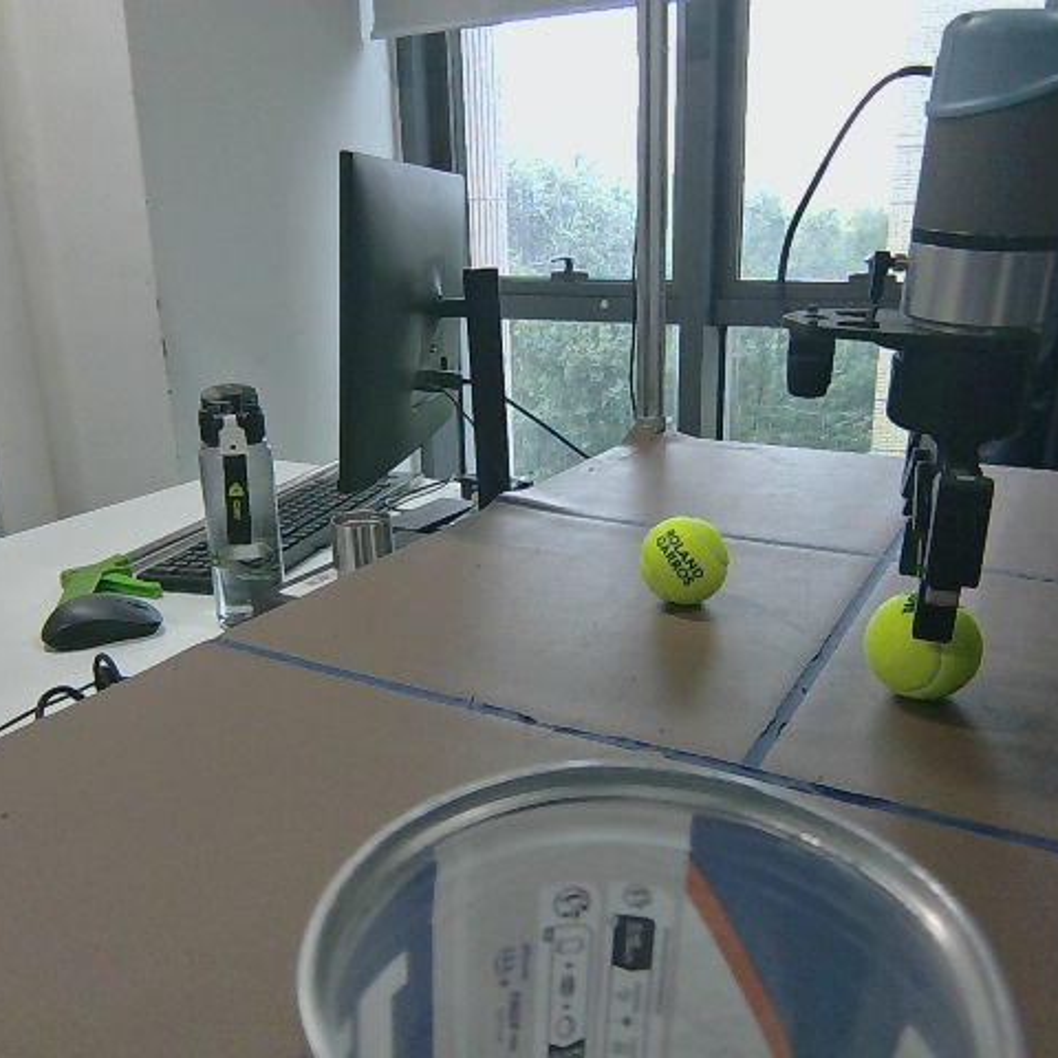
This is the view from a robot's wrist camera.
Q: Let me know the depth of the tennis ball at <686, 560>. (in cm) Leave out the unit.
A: 76.1
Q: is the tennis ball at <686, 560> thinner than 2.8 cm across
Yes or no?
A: No.
